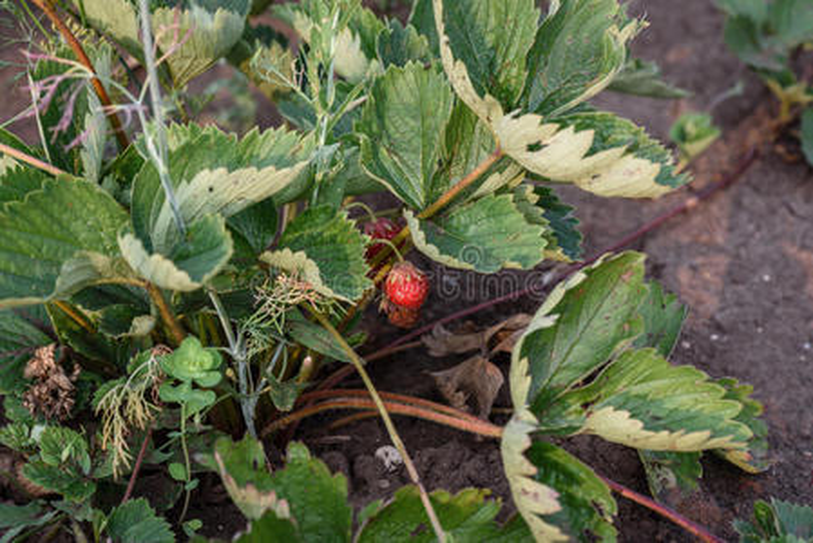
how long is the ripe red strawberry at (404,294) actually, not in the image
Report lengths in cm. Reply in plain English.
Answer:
That's around 2.7 centimetres.
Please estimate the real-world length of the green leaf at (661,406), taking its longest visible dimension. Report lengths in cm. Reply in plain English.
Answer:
Roughly 7.2 centimetres.
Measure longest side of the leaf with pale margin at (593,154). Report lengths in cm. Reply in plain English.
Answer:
7.6 centimetres, roughly.
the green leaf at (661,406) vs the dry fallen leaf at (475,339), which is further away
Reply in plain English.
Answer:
The dry fallen leaf, it's more distant.
